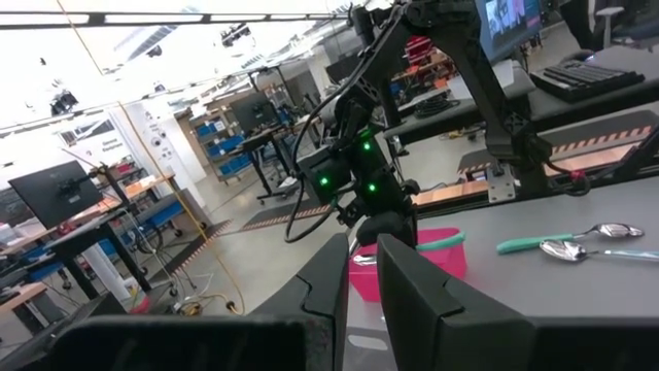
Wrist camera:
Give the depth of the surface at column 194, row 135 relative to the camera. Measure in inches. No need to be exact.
229 in
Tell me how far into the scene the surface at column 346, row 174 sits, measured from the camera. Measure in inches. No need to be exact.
19 in
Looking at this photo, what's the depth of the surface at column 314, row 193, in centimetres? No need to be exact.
48 cm
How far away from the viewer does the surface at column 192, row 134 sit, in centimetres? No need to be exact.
580 cm
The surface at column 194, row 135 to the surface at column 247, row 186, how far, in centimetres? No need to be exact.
135 cm
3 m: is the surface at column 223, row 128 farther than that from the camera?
yes
